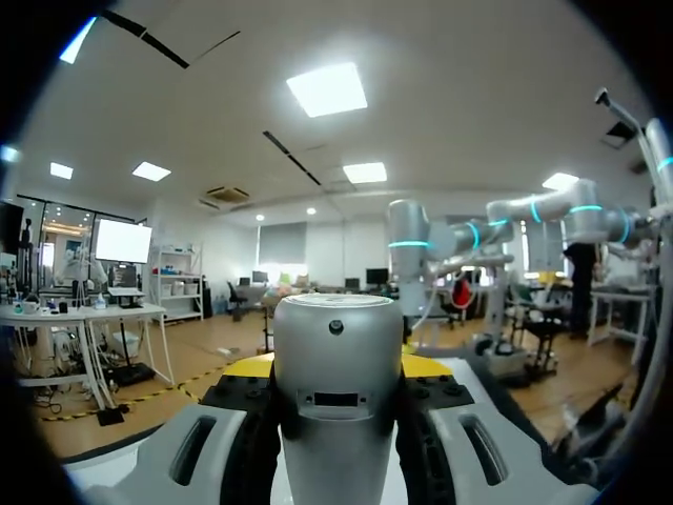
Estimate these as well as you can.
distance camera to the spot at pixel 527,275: 3.77 m
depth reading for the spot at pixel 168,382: 1.39 m
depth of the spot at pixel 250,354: 2.60 m
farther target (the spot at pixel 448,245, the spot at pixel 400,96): the spot at pixel 400,96
